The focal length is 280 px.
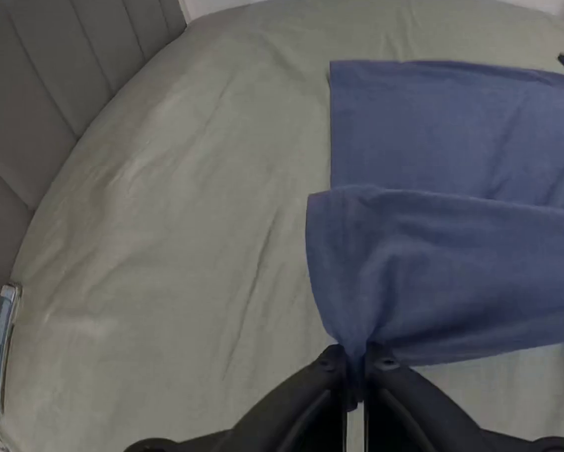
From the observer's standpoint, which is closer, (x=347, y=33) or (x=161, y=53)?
(x=347, y=33)

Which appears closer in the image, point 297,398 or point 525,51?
point 297,398

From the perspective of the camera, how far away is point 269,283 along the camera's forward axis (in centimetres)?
18.4

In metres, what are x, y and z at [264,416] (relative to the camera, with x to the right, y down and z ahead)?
(-0.007, 0.049, 0.064)

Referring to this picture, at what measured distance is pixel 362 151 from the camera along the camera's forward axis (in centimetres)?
22.8

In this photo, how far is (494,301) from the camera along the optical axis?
0.379ft

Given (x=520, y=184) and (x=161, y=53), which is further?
(x=161, y=53)

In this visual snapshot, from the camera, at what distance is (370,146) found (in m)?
0.229

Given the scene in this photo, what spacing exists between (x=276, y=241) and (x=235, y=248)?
0.032 meters

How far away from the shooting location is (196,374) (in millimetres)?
162

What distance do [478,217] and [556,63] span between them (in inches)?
18.68

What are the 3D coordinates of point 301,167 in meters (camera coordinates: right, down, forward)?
(0.015, -0.049, 0.236)

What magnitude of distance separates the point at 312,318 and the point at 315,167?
0.125 m

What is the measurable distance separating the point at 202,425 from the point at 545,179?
31.3cm

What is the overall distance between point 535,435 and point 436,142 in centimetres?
23.2

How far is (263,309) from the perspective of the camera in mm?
175

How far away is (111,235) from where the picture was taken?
25.4 cm

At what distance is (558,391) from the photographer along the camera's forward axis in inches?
3.51

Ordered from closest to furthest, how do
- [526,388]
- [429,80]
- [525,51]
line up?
[526,388] → [429,80] → [525,51]

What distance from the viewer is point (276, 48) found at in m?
0.411

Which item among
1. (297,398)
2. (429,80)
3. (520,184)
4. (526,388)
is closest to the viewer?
(297,398)

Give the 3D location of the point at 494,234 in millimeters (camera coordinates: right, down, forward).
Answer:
(127, 5, 136)

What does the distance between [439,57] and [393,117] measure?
18.7cm
